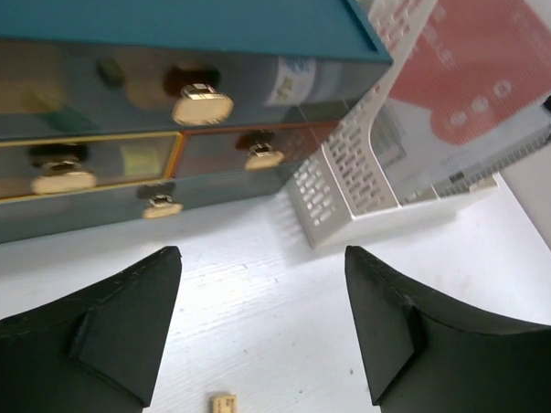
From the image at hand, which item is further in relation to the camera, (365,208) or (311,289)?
(365,208)

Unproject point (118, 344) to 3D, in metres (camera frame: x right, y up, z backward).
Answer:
(-0.041, -0.036, -0.091)

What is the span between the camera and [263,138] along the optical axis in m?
0.328

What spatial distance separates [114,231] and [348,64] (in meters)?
0.276

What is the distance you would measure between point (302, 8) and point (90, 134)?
18.2cm

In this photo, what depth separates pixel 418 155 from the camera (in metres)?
0.460

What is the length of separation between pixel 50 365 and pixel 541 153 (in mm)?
862

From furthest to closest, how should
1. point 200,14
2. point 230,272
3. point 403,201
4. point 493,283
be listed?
point 493,283
point 403,201
point 230,272
point 200,14

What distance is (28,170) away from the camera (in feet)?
0.793

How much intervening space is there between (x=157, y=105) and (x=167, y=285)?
0.146 m

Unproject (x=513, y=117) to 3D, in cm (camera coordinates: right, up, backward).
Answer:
(25.9, 9.7, -38.8)

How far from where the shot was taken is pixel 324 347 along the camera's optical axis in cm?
40.7

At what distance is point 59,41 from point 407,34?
1.187 feet

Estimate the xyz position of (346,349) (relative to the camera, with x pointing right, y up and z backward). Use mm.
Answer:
(84, -169, -418)

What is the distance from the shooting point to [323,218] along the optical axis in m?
0.445

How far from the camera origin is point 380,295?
9.9 centimetres

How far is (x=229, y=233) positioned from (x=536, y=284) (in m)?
0.576

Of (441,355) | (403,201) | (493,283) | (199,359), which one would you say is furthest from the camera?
(493,283)

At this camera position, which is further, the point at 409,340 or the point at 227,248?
the point at 227,248

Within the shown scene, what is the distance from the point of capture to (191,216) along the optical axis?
1.357 feet

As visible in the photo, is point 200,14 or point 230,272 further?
point 230,272

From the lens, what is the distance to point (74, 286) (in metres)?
0.329

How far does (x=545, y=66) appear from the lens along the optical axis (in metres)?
0.367
